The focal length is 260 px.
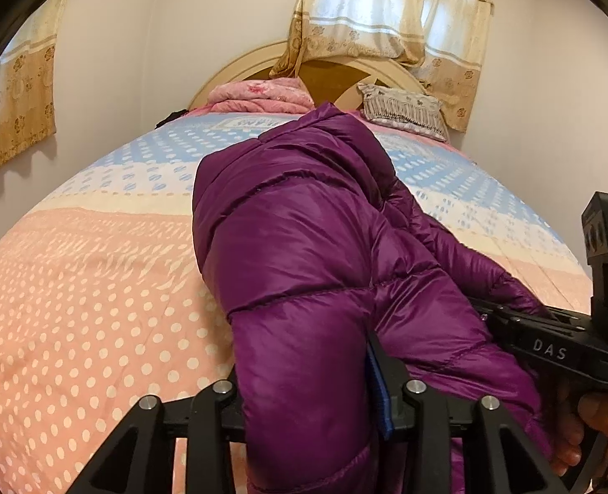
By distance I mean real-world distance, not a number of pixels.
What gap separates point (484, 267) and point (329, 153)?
0.136 meters

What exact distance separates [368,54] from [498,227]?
1.517m

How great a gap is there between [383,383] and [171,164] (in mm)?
595

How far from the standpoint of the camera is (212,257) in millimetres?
115

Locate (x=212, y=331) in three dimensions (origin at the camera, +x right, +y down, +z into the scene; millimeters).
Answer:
(-76, 68, 195)

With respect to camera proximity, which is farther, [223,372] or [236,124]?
[236,124]

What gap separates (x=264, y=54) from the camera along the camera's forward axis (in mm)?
1392

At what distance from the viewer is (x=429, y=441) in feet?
0.147

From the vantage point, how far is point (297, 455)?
6.1 centimetres

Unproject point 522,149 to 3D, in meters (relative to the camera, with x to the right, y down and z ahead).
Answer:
(1.673, -0.820, 1.368)

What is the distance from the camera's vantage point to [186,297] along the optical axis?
221 millimetres

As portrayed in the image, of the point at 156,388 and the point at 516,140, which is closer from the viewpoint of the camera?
the point at 156,388

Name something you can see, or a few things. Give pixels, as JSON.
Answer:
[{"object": "bedspread", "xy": [85, 309]}]

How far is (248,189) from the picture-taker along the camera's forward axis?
11.5 centimetres

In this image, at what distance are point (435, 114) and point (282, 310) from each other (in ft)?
6.099

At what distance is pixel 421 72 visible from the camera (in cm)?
141.6

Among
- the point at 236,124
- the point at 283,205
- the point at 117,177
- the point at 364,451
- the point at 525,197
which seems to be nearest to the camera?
the point at 364,451

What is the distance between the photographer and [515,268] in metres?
0.340
